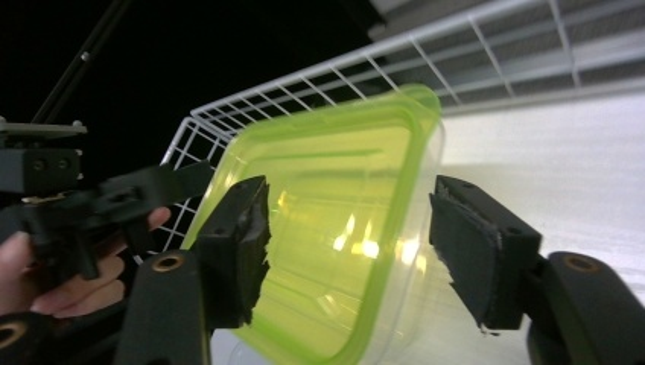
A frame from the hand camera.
distance from camera to pixel <475, 85>?
Options: 79 mm | 159 mm
159 mm
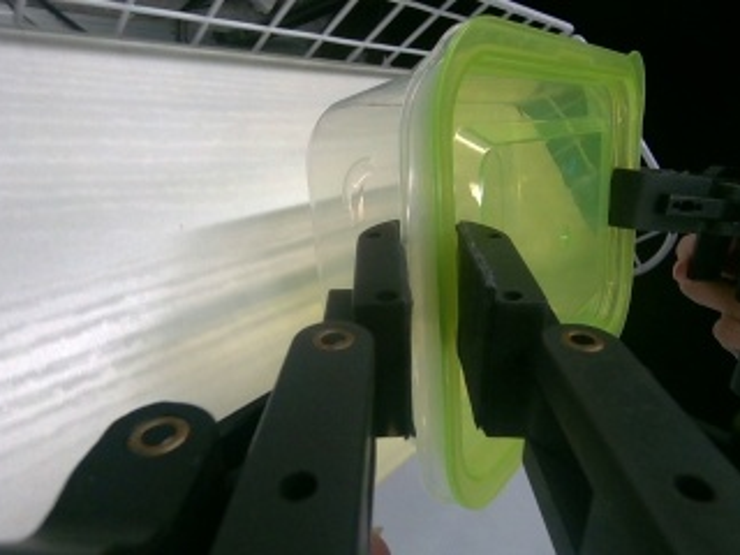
distance from camera to pixel <202, 86>?
Options: 393 mm | 598 mm | 169 mm | 258 mm
169 mm
